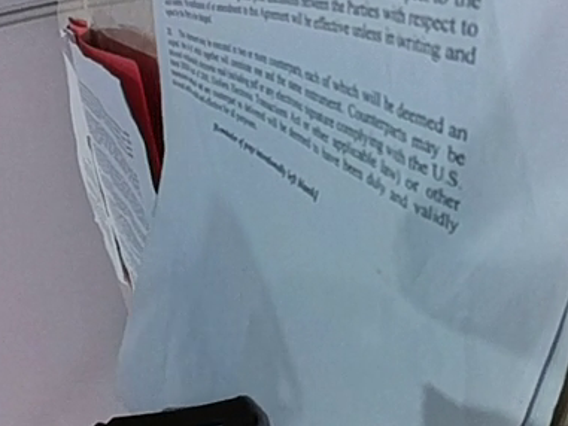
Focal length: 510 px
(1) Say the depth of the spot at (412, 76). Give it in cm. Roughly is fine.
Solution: 9
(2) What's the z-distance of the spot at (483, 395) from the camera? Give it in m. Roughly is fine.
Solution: 0.10
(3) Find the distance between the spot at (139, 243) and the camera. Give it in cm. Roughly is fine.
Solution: 38
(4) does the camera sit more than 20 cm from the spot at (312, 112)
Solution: Nope.
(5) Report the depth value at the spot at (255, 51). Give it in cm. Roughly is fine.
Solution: 14
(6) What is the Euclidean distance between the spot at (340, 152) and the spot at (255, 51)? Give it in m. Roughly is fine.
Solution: 0.05
